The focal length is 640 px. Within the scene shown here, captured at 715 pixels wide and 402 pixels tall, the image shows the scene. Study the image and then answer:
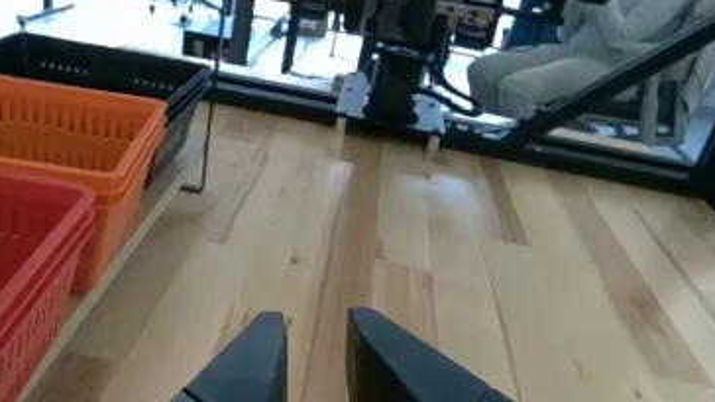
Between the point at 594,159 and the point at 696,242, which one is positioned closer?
the point at 696,242

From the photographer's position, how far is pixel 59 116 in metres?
0.346

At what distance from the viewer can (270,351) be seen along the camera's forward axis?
8.5 cm

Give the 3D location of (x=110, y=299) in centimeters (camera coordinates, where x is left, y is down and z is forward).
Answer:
(15.9, 6.4, 39.1)

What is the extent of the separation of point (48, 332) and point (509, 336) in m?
0.319

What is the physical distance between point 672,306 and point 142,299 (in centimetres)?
42.0

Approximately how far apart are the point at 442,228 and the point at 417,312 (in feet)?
0.489

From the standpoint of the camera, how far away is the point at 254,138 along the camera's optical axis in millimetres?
701

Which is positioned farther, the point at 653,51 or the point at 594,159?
the point at 594,159

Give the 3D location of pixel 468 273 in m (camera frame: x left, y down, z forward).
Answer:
(-0.086, 0.059, 0.527)

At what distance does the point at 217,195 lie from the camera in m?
0.559

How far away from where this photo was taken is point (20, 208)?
0.251 m

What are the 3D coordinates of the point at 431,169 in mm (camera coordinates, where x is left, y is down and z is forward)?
(-78, -34, 727)

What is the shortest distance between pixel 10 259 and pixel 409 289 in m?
0.296

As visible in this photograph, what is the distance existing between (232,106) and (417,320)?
441mm

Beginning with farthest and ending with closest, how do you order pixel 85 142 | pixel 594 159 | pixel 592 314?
pixel 594 159
pixel 592 314
pixel 85 142

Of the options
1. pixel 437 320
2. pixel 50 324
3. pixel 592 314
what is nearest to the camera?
pixel 50 324

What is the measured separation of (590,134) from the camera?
86.0 cm

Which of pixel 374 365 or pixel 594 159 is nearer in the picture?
pixel 374 365

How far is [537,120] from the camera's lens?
802 millimetres

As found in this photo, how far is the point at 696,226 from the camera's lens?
2.407ft

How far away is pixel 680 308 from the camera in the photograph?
552mm

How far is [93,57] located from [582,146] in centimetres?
60.6
